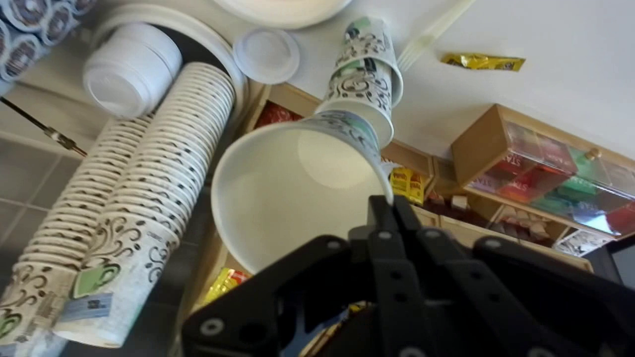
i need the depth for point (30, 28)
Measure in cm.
34.0 cm

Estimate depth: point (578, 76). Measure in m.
0.510 m

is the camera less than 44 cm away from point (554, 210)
no

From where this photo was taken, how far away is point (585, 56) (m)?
0.483 m

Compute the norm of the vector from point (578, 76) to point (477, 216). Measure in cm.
30.1 cm

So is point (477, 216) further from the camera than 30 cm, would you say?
yes

